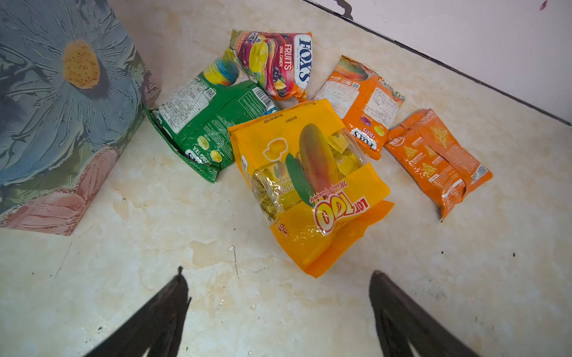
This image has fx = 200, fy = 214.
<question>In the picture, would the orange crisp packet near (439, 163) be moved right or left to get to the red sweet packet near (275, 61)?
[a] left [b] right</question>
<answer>a</answer>
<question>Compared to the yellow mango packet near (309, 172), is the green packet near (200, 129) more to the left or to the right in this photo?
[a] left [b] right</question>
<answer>a</answer>
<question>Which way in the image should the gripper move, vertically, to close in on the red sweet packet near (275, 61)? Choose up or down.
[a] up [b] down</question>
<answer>a</answer>
